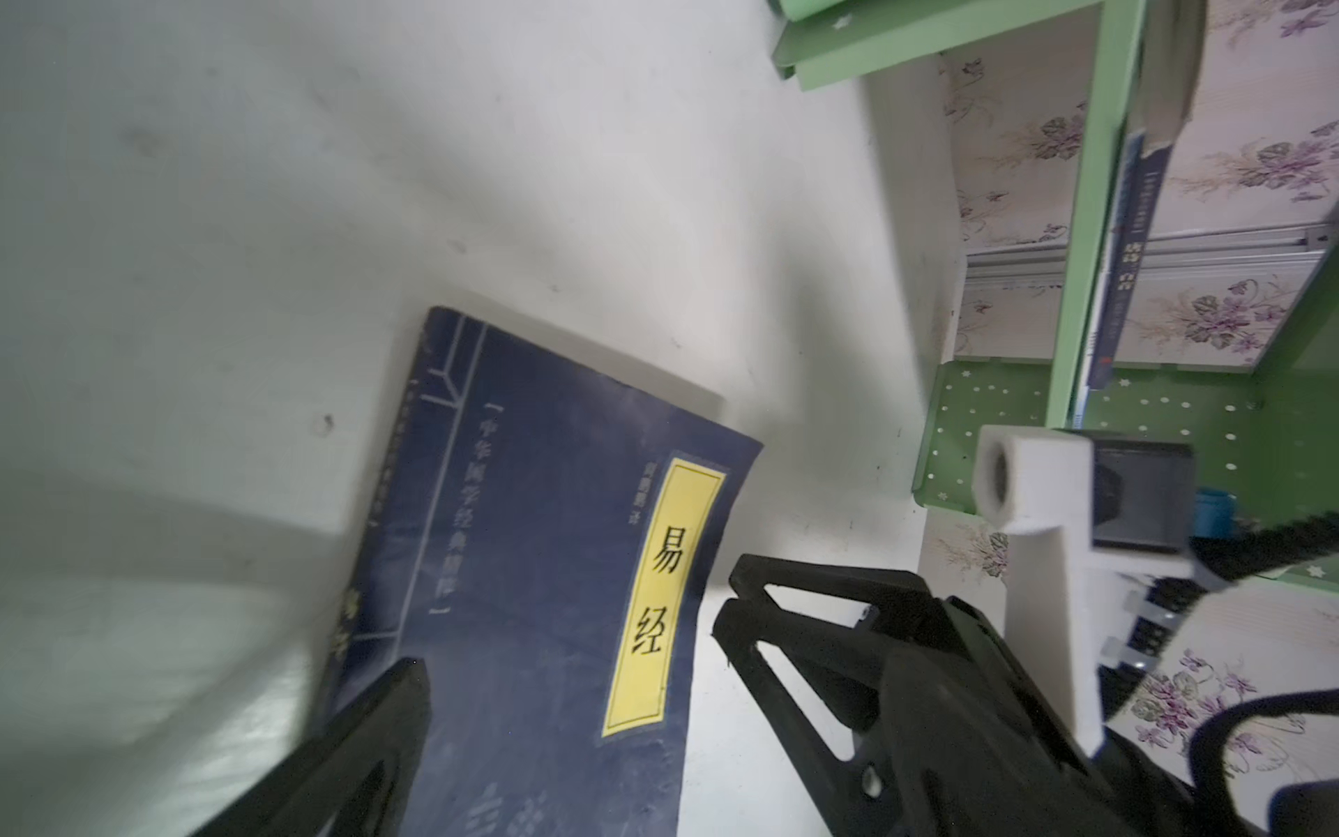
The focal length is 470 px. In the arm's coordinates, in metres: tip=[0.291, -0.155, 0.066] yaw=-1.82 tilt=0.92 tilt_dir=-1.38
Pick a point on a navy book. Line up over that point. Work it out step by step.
Navy book: at (535, 552)
Where the gripper would land: (508, 599)
Gap right in the picture ≈ 0.009 m
Gap up in the picture ≈ 0.010 m
Picture right, in the arm's axes = (cos(yaw), sin(yaw)) = (cos(-1.82), sin(-1.82)) = (-0.247, -0.969)
Picture up, in the arm's axes = (-sin(yaw), cos(yaw)) = (0.969, -0.247)
Move = gap right × picture right + gap up × picture up = 0.009 × (-0.247, -0.969) + 0.010 × (0.969, -0.247) = (0.007, -0.011) m
Goal = tip + move = (0.291, -0.155) + (0.007, -0.011) = (0.298, -0.166) m
Length of the move = √(0.007² + (-0.011)²) = 0.013 m
Lined up before the move (within 0.02 m)? 0.013 < 0.02, so yes
